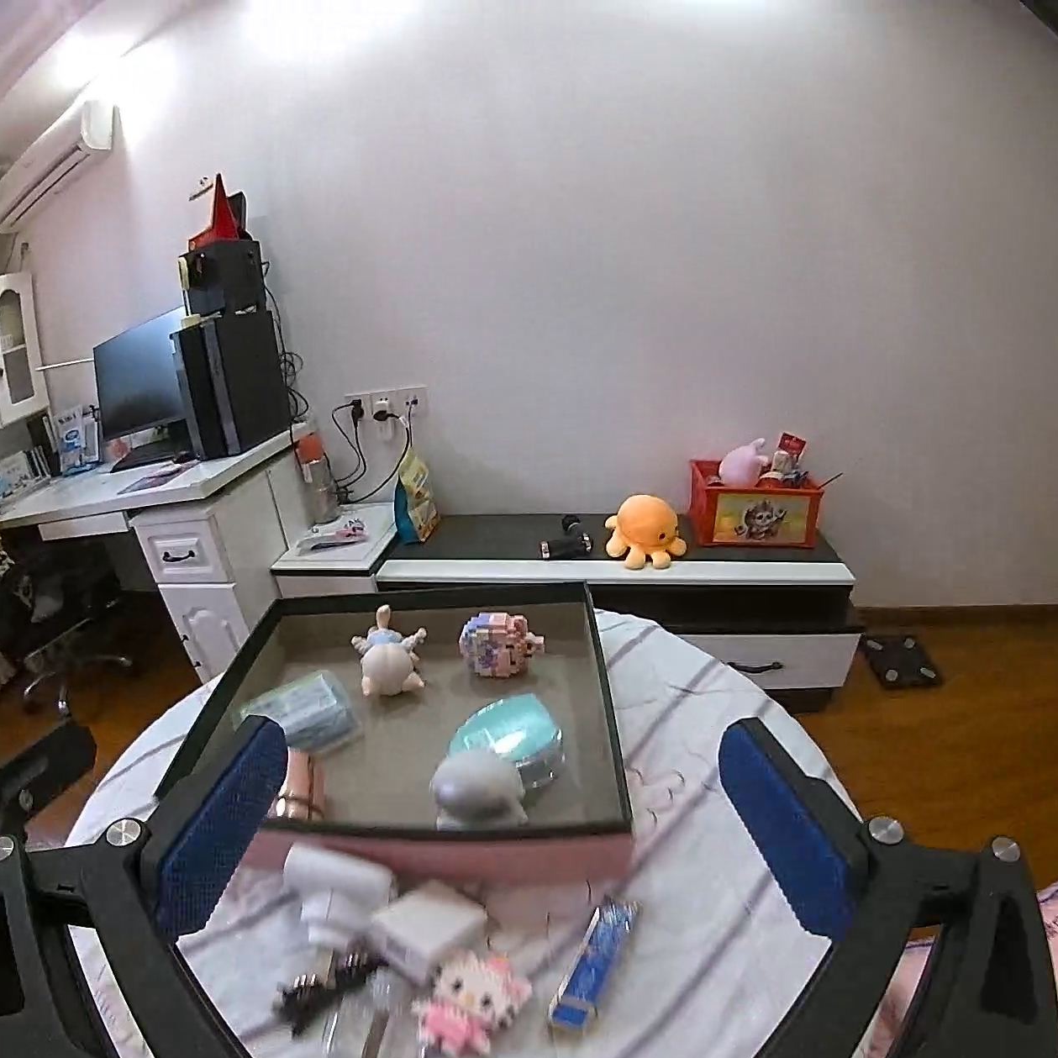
A gripper closing on the block toy needs an opening of about 6.6 cm.
Measured from the camera, the low cabinet is 113.4 cm away.
The scene depth at the blue tube is 19.5 cm.
Weighing the block toy against the red crate for camera distance, the nearer is the block toy.
The scene depth at the white charger is 20.9 cm.
